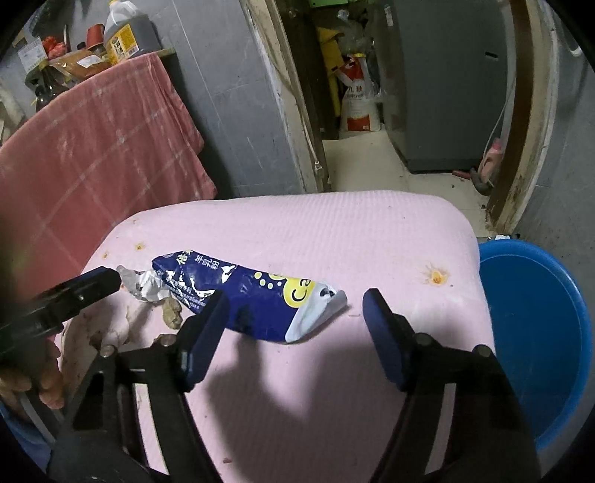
Which one is closer up, the point at [145, 78] or the point at [175, 236]? the point at [175, 236]
Along the viewing direction, how far away is the point at [295, 200]? A rough figure will do. Don't use digits. two hundred ten millimetres
Let me know the depth of the point at [421, 154]. A rough figure will do. Don't use digits. eight hundred thirty-nine millimetres
Guess how far the point at [161, 78] is from the lens. A rough figure will do. Don't use digits. three hundred forty-six millimetres
What's the spatial distance between the point at [161, 78] and the point at [335, 365]? A rough figure will do. Don't use digits. five hundred sixty-eight millimetres
i need the depth for the point at [335, 365]
A rough figure will do. Don't use digits. one hundred three millimetres
